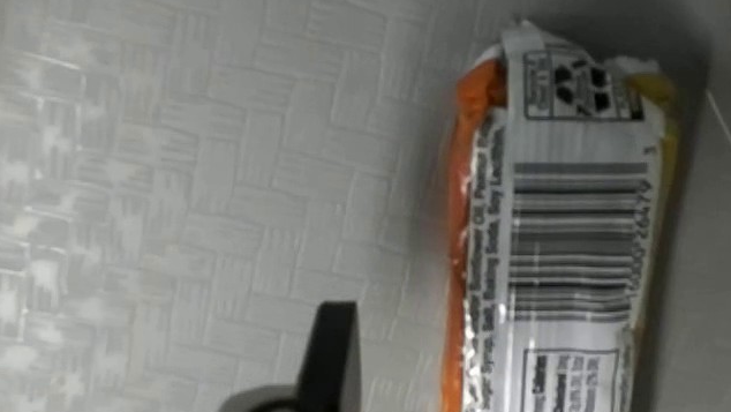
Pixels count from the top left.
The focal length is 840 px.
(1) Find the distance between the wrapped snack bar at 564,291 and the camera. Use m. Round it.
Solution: 0.16 m.
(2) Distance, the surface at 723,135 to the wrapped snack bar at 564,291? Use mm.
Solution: About 52 mm apart.
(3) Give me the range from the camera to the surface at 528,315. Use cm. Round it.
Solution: Maybe 16 cm.
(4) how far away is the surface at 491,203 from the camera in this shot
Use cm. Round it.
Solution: About 16 cm.
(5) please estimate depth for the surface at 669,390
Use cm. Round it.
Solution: I'd say 20 cm.
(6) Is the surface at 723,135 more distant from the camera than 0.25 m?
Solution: no
